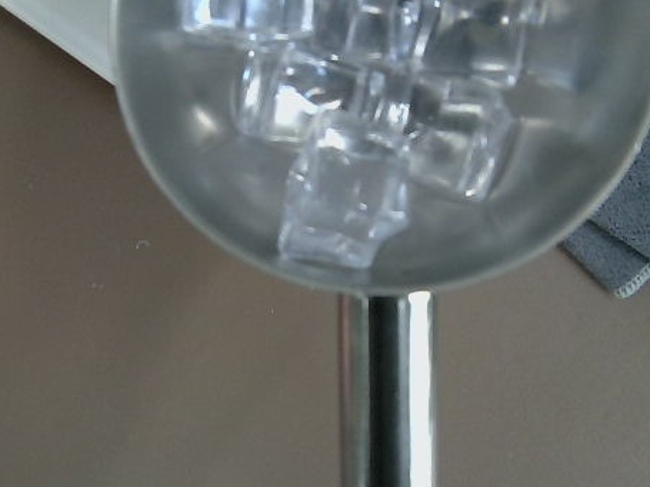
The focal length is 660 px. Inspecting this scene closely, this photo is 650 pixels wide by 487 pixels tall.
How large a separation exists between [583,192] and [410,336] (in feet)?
0.31

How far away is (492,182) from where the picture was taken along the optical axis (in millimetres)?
139

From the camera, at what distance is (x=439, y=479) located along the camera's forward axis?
0.31 metres

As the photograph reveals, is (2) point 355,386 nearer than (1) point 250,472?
Yes

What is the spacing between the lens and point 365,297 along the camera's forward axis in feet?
0.36

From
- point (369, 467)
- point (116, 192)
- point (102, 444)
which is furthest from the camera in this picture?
point (102, 444)

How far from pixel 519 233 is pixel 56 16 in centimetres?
21.8

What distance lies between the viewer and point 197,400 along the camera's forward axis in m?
0.31

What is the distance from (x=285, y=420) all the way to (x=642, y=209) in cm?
18.4

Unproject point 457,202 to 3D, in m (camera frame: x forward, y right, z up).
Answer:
(0.135, 0.027, 0.008)

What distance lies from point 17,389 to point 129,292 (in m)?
0.07

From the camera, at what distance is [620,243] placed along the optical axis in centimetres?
28.7

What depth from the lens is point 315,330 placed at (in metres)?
0.30

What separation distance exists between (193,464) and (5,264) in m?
0.13

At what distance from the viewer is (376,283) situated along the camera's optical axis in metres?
0.11

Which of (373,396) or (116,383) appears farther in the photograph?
(116,383)

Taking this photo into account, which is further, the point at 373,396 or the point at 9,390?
the point at 9,390

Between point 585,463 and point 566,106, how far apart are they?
0.22 meters

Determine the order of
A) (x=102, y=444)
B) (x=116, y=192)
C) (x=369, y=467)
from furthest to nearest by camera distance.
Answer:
(x=102, y=444)
(x=116, y=192)
(x=369, y=467)

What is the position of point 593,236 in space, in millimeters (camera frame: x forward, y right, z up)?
(286, 116, 3)

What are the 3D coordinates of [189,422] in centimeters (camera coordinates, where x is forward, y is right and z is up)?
(31.0, -6.3, -8.3)

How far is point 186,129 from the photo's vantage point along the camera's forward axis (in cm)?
13.8

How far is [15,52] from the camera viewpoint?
281 mm
